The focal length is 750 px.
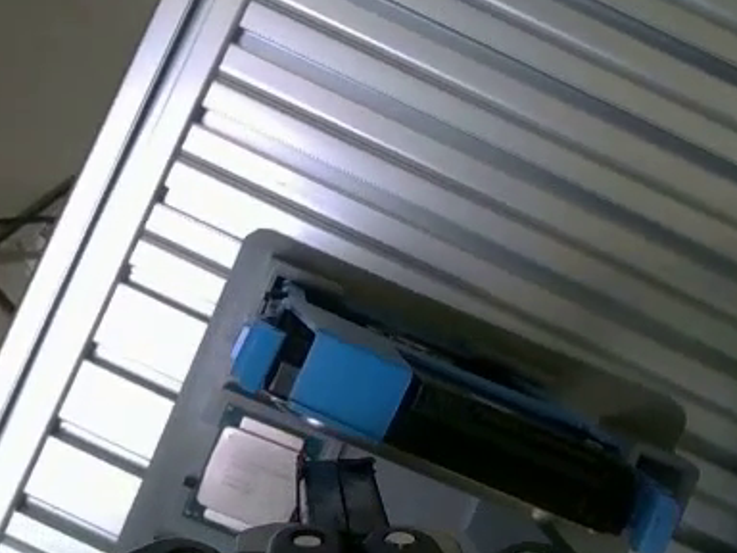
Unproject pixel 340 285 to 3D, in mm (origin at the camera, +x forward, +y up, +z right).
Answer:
(341, -4, -13)

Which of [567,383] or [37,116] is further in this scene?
[37,116]

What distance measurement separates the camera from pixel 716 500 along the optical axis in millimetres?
368

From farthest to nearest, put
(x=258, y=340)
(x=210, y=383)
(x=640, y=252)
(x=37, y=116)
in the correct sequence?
1. (x=37, y=116)
2. (x=640, y=252)
3. (x=210, y=383)
4. (x=258, y=340)

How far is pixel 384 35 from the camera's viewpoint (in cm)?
34.1

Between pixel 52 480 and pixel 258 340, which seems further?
pixel 52 480

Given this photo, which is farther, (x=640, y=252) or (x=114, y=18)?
(x=114, y=18)

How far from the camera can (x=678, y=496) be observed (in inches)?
12.55

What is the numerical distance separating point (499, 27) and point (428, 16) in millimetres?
33

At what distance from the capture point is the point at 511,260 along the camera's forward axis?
352mm

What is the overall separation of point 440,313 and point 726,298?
0.431ft

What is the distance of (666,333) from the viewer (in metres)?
0.36

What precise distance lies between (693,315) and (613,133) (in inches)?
3.59

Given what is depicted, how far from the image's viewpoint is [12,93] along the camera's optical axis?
3.487 feet

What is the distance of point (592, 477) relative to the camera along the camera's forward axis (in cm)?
20.1

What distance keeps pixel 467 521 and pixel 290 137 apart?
7.55 inches

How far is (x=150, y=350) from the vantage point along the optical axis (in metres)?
0.34

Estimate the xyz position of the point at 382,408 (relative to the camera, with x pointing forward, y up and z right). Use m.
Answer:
(0.189, -0.033, 0.003)

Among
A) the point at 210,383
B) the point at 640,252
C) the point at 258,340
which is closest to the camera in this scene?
the point at 258,340

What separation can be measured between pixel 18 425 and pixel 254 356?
0.21m

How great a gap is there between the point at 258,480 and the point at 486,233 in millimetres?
150

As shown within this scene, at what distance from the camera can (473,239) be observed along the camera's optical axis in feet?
1.15

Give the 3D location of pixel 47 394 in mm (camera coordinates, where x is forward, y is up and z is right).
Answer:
(334, -55, -149)
